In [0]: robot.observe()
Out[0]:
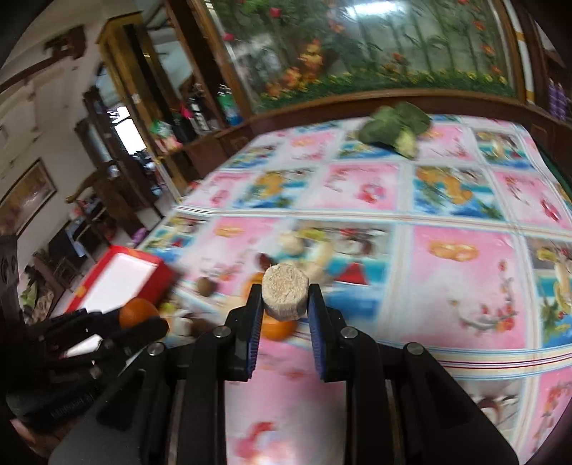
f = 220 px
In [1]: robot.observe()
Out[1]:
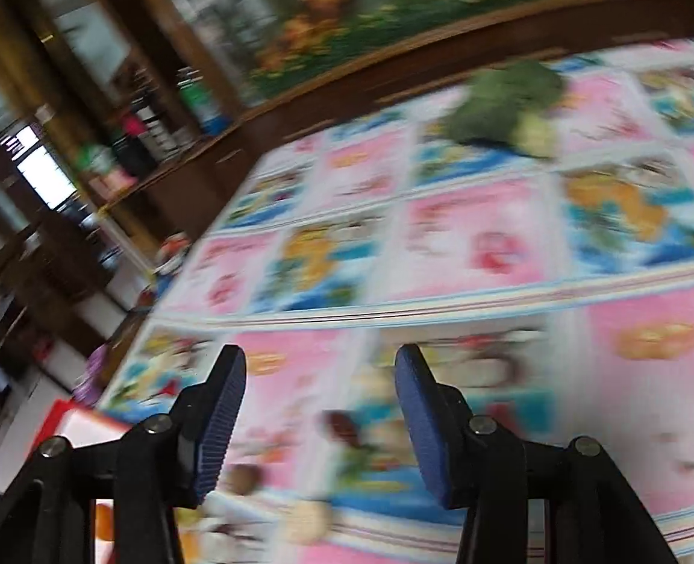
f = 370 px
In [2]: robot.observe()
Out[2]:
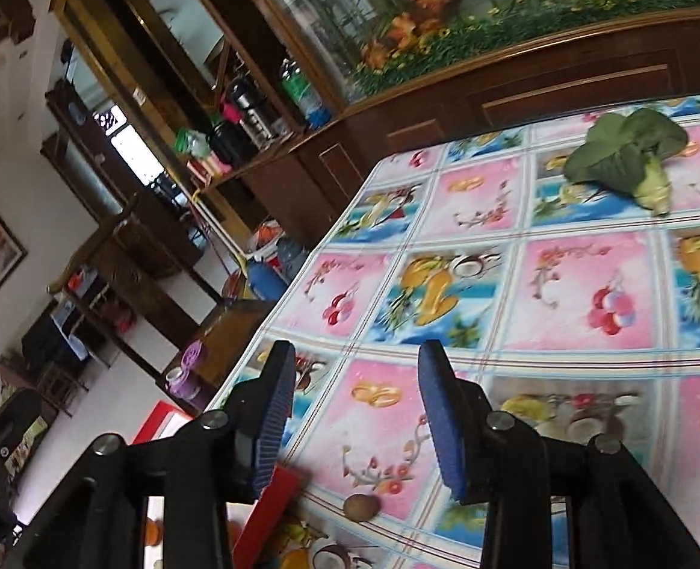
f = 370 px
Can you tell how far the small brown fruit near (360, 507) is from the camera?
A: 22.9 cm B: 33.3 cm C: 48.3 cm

A

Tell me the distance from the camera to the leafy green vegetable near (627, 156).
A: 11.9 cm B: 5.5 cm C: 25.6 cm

C

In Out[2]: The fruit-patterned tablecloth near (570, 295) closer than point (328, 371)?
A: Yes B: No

A

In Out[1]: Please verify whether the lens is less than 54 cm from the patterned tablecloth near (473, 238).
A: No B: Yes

B

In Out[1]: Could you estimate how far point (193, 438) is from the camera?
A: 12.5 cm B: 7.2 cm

B

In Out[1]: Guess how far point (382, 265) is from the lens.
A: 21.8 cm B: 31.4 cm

B

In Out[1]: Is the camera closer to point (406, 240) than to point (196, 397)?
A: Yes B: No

B

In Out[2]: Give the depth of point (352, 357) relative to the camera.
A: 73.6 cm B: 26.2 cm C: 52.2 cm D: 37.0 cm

D

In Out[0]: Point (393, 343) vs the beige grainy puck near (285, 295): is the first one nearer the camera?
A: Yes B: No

B

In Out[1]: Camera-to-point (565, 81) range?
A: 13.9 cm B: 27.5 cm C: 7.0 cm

B

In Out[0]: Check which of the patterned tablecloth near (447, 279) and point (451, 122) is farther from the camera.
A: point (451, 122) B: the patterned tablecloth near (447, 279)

A

